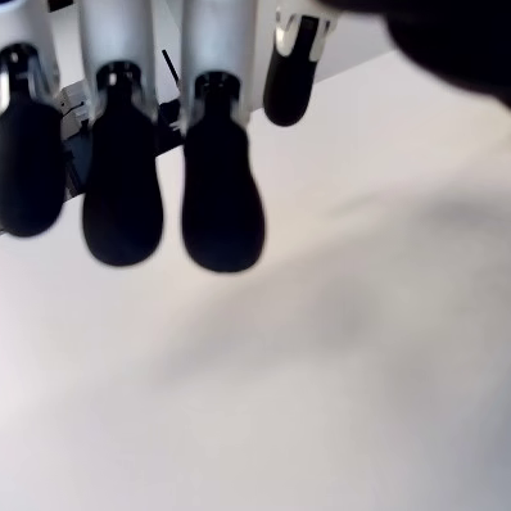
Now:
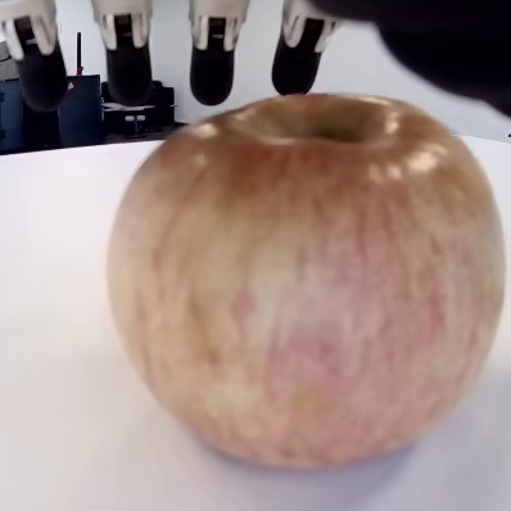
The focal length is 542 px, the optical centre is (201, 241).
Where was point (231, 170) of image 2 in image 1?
out of view
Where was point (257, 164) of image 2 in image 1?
out of view
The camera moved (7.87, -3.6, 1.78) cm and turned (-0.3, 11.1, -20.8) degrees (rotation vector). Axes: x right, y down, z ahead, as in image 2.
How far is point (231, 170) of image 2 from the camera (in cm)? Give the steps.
Match in image 1: out of view, so can't triangulate
Depth by eye ≈ 7.3 cm
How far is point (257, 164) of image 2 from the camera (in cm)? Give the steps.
Match in image 1: out of view, so can't triangulate
Depth by eye ≈ 7.2 cm
